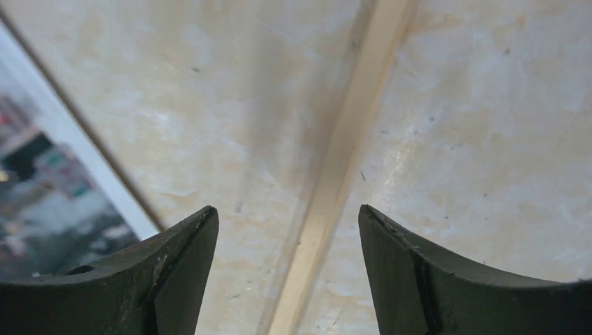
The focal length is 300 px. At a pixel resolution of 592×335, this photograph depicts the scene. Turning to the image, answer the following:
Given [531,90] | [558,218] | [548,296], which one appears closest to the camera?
[548,296]

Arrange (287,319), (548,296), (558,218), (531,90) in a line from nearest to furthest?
(548,296) → (531,90) → (558,218) → (287,319)

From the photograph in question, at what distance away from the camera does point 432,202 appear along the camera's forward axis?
0.208 m

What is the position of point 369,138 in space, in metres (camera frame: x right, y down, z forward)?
(0.048, -0.020, 0.197)

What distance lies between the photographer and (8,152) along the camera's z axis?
0.216 metres

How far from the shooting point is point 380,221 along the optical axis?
0.119 meters

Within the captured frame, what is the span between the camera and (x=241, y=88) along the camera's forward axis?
7.56 inches

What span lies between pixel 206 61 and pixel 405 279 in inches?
6.54

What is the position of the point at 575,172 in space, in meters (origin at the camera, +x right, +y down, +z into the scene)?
(0.182, 0.002, 0.194)

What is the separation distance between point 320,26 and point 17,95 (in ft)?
0.680

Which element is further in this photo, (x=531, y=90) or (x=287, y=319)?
(x=287, y=319)

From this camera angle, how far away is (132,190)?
0.722 feet

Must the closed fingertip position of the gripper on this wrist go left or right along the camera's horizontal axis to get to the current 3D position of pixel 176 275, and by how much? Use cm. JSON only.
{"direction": "left", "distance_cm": 3.4}

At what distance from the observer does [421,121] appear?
0.626ft

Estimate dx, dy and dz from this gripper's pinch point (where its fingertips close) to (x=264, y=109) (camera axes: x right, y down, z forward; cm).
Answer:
(-1.6, -5.9, 4.6)

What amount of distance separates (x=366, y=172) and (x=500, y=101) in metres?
0.092

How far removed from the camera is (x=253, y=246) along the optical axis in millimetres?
230

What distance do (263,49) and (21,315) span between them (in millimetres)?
169

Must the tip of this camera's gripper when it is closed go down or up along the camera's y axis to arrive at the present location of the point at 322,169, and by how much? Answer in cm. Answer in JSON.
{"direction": "up", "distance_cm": 2.1}

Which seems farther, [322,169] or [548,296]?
[322,169]

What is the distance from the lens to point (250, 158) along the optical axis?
20.7 cm

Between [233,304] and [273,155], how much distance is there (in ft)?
0.440

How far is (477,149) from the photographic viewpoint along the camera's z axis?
0.194m

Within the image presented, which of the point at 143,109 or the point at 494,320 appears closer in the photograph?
the point at 494,320

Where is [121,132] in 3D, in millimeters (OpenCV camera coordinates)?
(-120, -25, 206)

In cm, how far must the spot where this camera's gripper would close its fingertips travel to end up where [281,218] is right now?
7.3

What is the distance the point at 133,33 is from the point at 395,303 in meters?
0.204
